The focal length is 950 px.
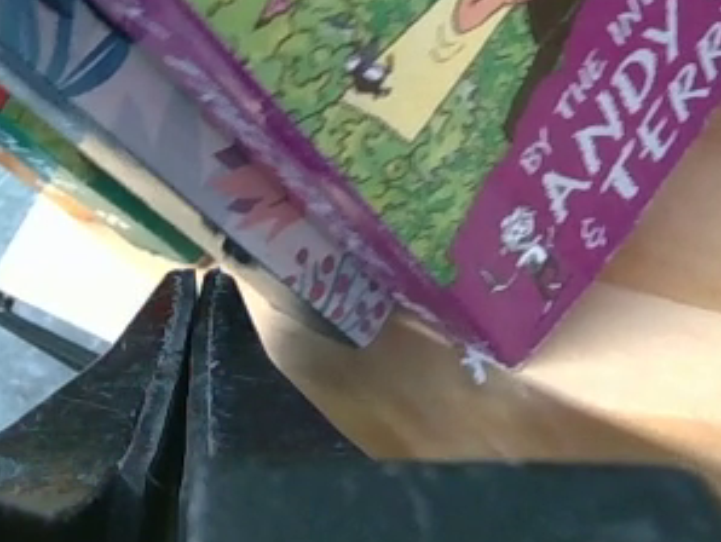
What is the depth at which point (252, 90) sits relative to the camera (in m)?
0.082

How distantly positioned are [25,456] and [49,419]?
10mm

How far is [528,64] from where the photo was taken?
10.7 centimetres

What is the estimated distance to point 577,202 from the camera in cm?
12.8

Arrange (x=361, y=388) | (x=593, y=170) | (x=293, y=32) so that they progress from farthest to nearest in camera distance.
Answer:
(x=361, y=388)
(x=593, y=170)
(x=293, y=32)

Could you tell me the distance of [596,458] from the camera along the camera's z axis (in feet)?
0.428

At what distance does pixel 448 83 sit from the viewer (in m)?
0.098

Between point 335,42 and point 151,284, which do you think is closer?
point 335,42

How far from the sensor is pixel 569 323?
140 mm

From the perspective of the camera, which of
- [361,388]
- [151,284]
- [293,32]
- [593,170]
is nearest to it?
[293,32]

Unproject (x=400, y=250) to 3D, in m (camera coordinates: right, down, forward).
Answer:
(0.004, -0.002, 0.108)

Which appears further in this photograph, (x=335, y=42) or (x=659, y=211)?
(x=659, y=211)

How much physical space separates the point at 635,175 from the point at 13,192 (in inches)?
16.40

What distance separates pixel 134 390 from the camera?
0.094 meters

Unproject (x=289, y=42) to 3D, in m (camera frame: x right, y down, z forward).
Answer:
(-0.006, -0.020, 0.082)

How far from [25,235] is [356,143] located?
0.427 feet

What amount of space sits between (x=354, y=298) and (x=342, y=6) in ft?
0.215

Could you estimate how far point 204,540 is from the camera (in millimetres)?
33

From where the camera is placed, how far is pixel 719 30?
0.132m

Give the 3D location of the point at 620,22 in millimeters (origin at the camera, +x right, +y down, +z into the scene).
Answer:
(31, -30, 115)

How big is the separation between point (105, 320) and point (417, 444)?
0.070 metres

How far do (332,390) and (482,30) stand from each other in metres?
0.071

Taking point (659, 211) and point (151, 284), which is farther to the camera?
point (151, 284)
